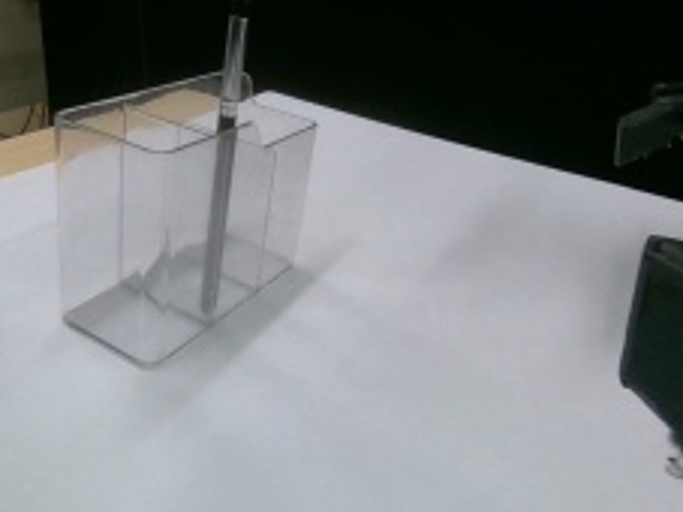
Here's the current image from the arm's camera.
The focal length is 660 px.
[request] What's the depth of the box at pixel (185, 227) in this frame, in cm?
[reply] 25.6
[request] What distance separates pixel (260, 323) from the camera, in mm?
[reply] 323
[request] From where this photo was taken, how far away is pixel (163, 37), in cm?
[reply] 142.0
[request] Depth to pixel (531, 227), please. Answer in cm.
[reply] 48.1
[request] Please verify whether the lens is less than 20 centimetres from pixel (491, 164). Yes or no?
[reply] No.
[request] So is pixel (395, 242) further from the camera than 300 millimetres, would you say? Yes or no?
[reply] Yes.
